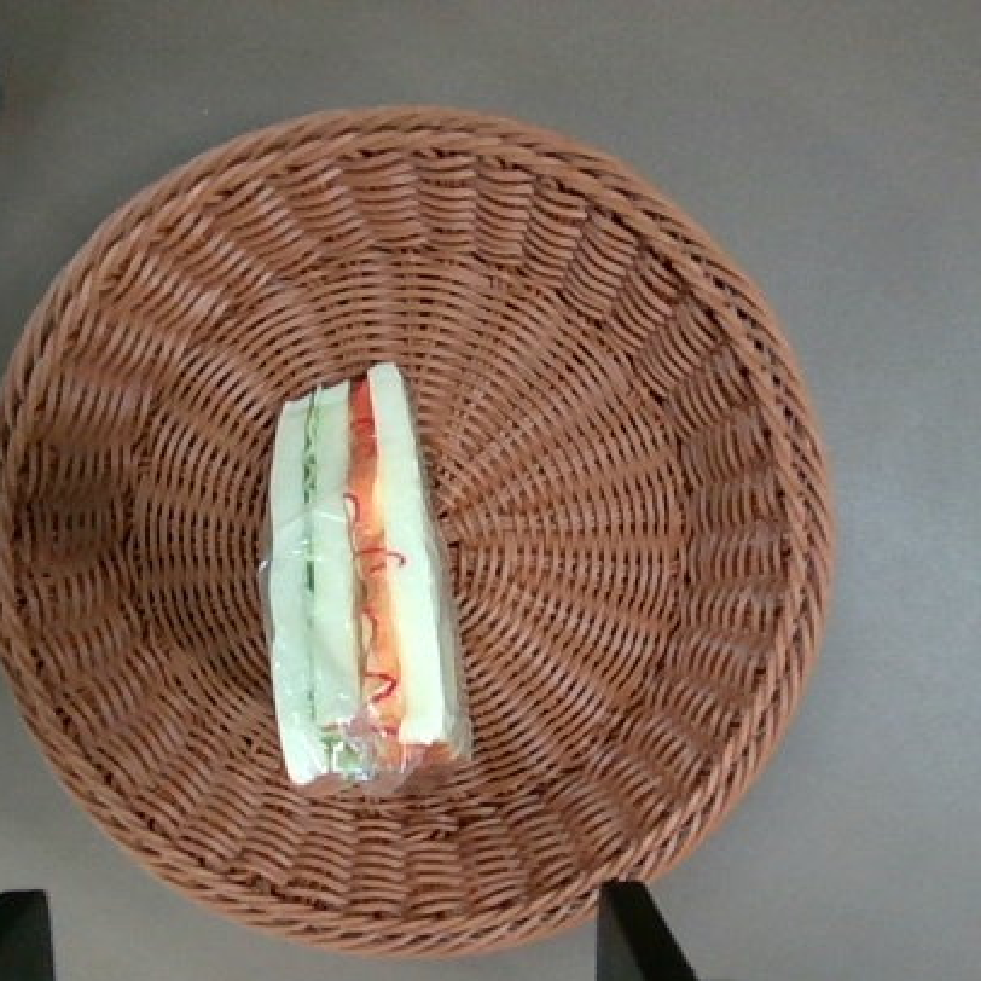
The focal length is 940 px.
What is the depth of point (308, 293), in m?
0.35
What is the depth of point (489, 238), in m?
0.33
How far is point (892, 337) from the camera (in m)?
0.35
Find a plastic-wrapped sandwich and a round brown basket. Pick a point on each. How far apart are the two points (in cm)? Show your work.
Plastic-wrapped sandwich: at (361, 617), depth ≈ 27.4 cm
Round brown basket: at (614, 411), depth ≈ 34.6 cm
Difference in the image plane ≈ 11.4 cm
Depth difference = 34.6 - 27.4 = 7.2 cm
Straight-line distance = √(difference in the image plane² + depth difference²) = √(11.4² + 7.2²) = 13.5 cm
